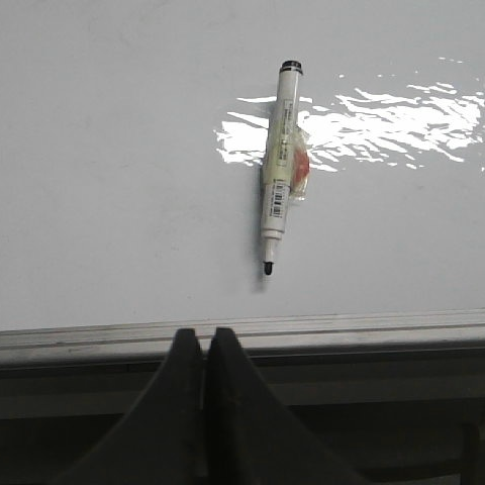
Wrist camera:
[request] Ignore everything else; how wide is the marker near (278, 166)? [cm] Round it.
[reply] 2 cm
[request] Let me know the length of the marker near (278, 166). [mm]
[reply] 136 mm
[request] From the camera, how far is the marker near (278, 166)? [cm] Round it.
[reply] 30 cm
